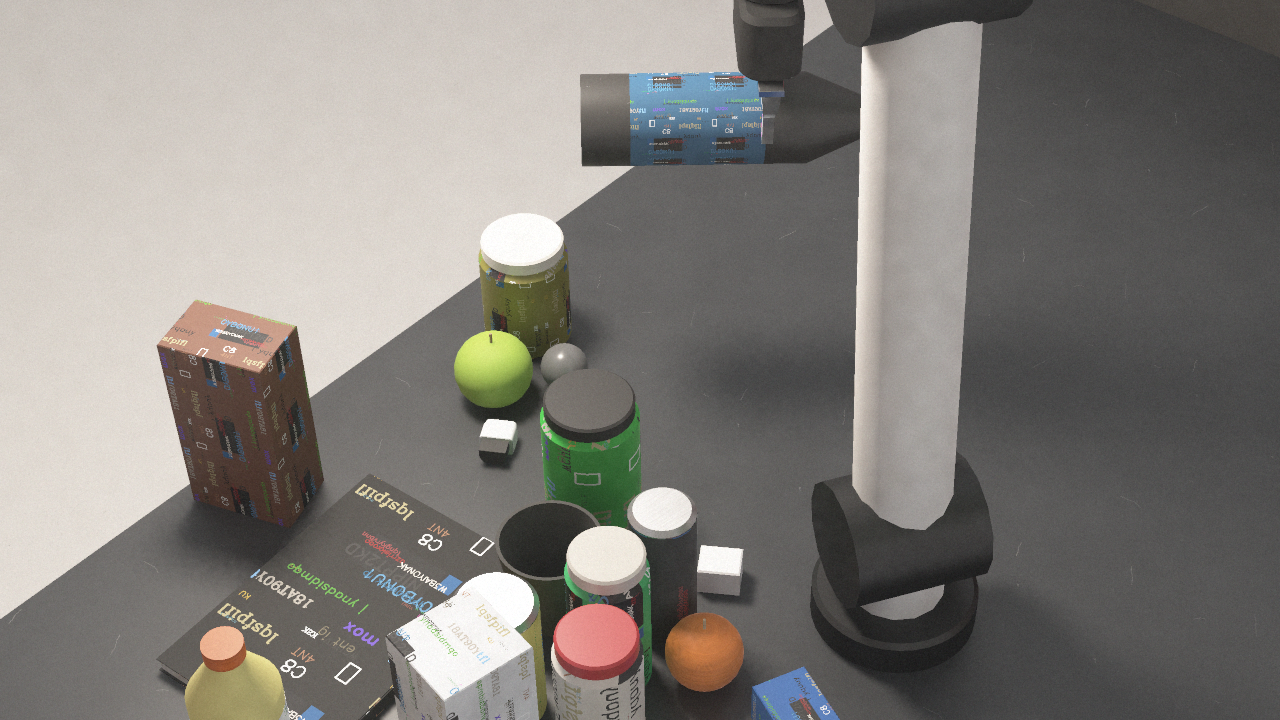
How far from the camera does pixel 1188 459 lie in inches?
68.29

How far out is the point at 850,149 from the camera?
6.795 ft

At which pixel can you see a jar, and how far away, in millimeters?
[526, 281], 1775 millimeters

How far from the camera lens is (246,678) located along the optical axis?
1392mm

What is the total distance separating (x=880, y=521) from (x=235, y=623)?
1.704ft

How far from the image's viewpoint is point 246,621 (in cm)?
160.0

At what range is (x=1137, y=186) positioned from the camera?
2017 mm

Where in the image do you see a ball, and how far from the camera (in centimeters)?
(562, 361), 178.2 centimeters

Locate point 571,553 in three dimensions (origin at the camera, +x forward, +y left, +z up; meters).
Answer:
(1.479, 0.050, -0.143)

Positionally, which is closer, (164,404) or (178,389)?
(178,389)

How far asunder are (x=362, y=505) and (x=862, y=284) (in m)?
0.519

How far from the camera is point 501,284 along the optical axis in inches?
70.12

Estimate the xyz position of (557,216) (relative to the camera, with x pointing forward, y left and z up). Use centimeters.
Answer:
(302.7, 12.4, 21.6)

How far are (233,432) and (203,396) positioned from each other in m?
0.040

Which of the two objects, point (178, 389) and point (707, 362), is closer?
point (178, 389)

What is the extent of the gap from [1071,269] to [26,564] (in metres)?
1.374

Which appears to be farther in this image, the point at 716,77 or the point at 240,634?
the point at 716,77

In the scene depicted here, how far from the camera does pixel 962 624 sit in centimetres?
156.1

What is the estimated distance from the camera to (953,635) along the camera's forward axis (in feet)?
5.102
